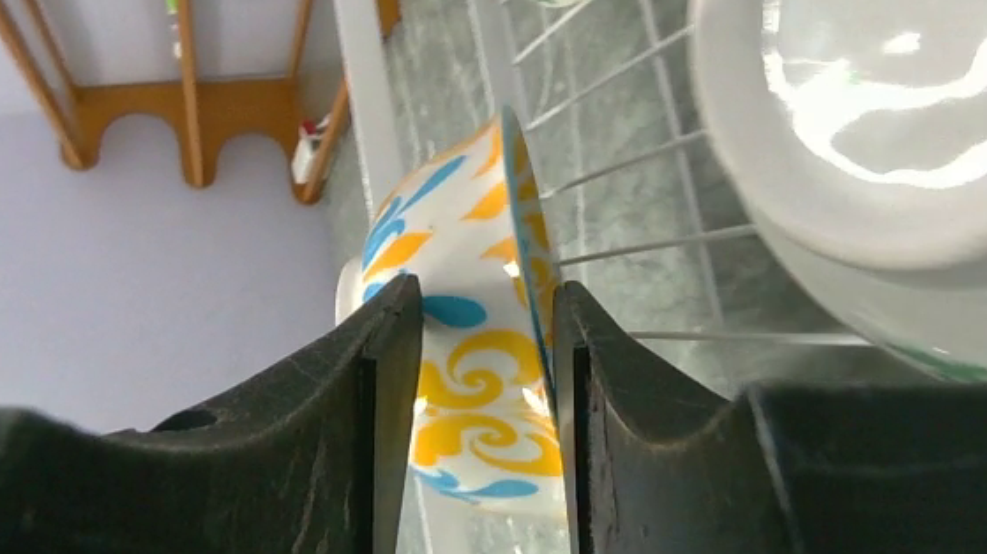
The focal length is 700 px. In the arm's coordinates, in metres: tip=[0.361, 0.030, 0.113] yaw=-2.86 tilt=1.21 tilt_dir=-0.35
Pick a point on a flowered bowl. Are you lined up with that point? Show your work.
Flowered bowl: at (461, 224)
Spot straight below the gripper: (502, 285)
Offset right in the image ≈ -0.011 m
Offset up in the image ≈ 0.012 m
Image right, in the arm's axes = (cos(yaw), sin(yaw)) = (cos(-2.86), sin(-2.86)) = (-0.961, -0.278)
Image up, in the arm's axes = (-sin(yaw), cos(yaw)) = (0.278, -0.961)
Move = offset right × image right + offset up × image up = -0.011 × (-0.961, -0.278) + 0.012 × (0.278, -0.961) = (0.014, -0.008) m
Target = tip + move = (0.361, 0.030) + (0.014, -0.008) = (0.375, 0.022) m
Length of the move = √(0.014² + (-0.008)²) = 0.016 m
Lined up (within 0.02 m)? 0.016 < 0.02, so yes
